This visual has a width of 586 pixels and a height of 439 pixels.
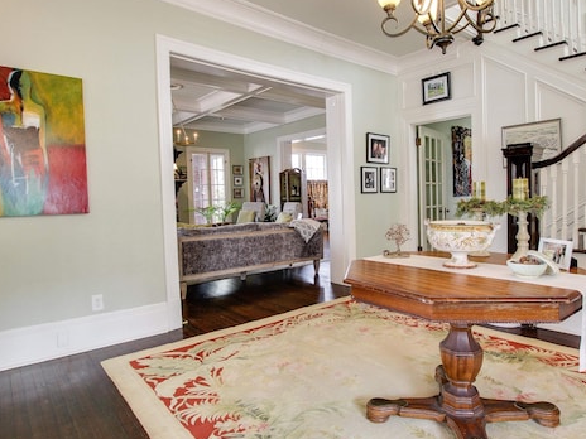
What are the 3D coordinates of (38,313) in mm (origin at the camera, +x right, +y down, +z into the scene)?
(-1680, 626, 2671)

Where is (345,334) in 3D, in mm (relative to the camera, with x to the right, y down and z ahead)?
(416, 884, 2777)

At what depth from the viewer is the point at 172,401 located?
2.01 m

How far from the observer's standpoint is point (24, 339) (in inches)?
103

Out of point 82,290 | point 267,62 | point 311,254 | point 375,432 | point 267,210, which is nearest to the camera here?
point 375,432

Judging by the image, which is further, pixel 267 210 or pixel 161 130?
pixel 267 210

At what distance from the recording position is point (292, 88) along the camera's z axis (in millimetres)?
4092

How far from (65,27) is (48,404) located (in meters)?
2.40

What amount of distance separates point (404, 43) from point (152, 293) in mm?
3792

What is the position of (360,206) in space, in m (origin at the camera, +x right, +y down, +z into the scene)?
(0.86, -0.17, 4.45)

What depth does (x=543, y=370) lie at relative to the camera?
2.02 meters

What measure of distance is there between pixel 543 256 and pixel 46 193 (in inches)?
117

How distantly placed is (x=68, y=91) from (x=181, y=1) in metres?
1.19

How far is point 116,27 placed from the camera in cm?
288

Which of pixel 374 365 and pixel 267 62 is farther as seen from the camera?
pixel 267 62

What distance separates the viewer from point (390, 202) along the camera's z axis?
187 inches

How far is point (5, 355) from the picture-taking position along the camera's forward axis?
2.57 metres

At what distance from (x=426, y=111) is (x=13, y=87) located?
401cm

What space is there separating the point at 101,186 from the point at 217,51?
1525 millimetres

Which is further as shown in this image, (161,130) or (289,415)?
(161,130)

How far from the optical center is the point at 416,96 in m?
4.55

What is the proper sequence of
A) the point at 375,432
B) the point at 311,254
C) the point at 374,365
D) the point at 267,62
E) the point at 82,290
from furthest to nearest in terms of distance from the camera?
the point at 311,254 > the point at 267,62 > the point at 82,290 > the point at 374,365 > the point at 375,432

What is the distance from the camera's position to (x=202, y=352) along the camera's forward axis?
2.63 metres
